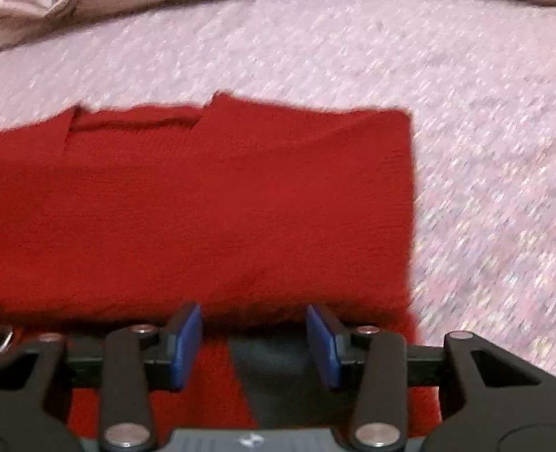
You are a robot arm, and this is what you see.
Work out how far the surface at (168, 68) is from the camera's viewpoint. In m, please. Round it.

0.44 meters

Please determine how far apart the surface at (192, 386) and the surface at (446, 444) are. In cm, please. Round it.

14 centimeters

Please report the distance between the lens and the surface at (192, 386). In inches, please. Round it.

7 inches

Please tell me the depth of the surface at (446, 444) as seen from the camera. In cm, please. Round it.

5 centimeters

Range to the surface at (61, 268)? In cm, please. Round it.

20 centimeters

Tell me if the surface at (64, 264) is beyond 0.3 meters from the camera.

no

